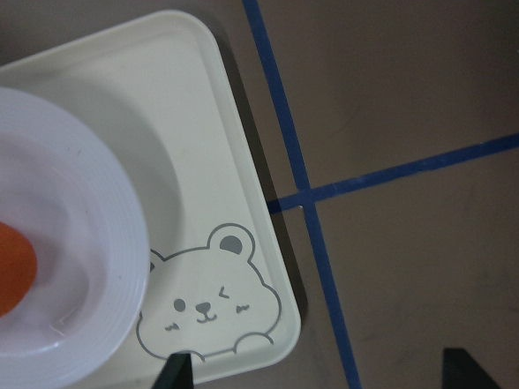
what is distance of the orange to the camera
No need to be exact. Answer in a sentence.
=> From the viewpoint of this photo, the orange is 0.29 meters away.
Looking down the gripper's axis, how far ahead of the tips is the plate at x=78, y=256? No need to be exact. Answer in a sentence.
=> The approach depth from the fingertips to the plate is about 0.15 meters.
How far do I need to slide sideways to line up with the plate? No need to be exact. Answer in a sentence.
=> The lateral offset of the plate from the gripper fingertips is 0.17 meters left.
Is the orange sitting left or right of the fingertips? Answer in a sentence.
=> The lateral correction needed for the orange is to the left.
